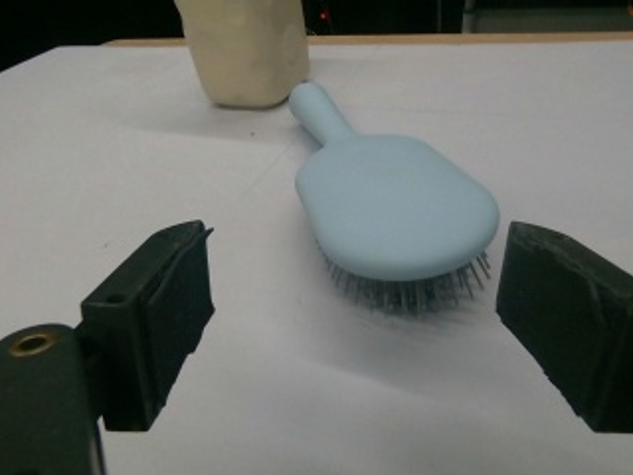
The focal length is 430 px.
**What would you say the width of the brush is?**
10.1 centimetres

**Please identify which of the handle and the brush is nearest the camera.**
the brush

